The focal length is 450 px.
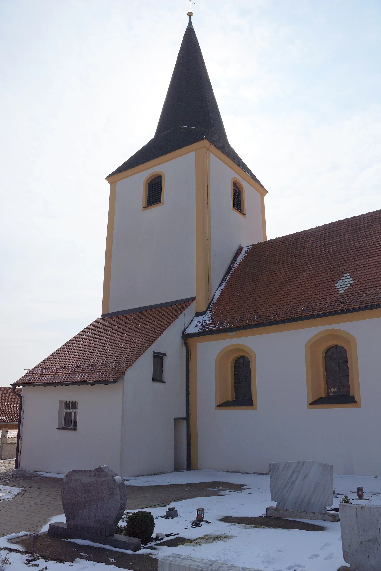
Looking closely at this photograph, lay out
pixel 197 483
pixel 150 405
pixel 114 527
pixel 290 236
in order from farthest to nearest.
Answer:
pixel 290 236, pixel 150 405, pixel 197 483, pixel 114 527

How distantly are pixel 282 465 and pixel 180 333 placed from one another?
308 inches

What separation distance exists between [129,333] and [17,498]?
22.7ft

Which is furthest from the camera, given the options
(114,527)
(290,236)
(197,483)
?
(290,236)

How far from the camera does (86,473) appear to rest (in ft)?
21.0

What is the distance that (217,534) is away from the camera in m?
6.13

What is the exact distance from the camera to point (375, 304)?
11.2m

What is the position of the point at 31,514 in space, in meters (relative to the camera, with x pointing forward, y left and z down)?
(7.76, 2.73, 3.94)

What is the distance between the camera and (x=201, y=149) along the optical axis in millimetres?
17812

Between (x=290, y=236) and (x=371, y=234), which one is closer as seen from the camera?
(x=371, y=234)

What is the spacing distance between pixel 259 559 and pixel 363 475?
22.0ft

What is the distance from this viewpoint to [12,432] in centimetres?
2370

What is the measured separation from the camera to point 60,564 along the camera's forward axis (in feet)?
16.8

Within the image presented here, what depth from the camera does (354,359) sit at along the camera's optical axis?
11.5m

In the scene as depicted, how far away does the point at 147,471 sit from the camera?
12656mm

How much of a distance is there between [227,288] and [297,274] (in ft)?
9.18

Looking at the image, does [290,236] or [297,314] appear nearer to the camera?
[297,314]

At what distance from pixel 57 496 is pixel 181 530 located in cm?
437

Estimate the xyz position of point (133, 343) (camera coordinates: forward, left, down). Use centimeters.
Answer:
(1445, 182, 184)

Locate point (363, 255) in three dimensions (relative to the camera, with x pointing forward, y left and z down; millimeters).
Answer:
(13500, -5170, -896)

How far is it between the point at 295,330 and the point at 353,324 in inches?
65.4

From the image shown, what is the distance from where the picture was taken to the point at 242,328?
1373 centimetres

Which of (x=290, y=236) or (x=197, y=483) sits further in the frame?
(x=290, y=236)
